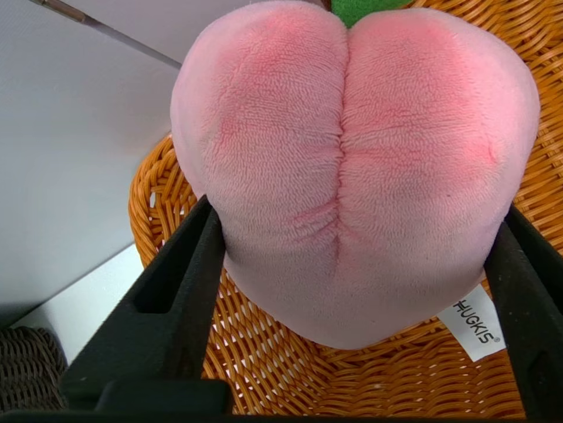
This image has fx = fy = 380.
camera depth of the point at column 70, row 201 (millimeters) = 256
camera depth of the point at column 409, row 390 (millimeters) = 191
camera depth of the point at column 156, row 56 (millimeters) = 168
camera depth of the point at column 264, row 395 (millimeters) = 215
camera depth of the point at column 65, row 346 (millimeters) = 399
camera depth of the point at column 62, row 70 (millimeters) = 157
